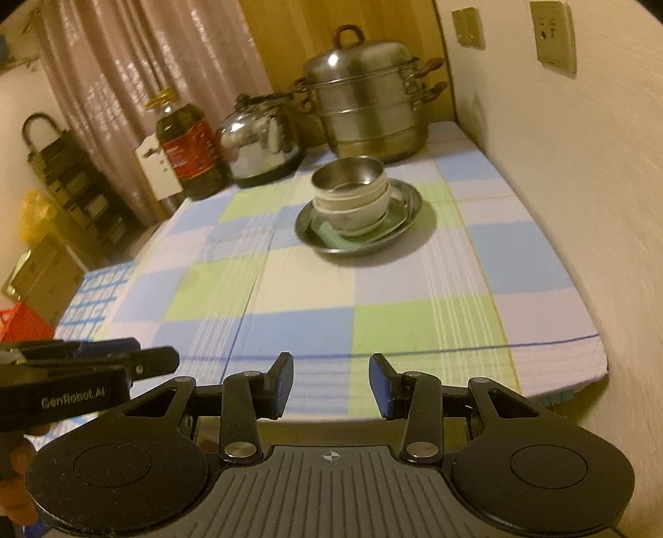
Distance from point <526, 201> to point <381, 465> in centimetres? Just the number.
55
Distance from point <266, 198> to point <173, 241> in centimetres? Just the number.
26
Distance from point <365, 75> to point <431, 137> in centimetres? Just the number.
29
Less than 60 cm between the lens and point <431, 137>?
no
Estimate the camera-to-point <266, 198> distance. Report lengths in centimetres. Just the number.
72
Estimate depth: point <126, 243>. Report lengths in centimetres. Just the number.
213
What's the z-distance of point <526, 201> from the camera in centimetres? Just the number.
45
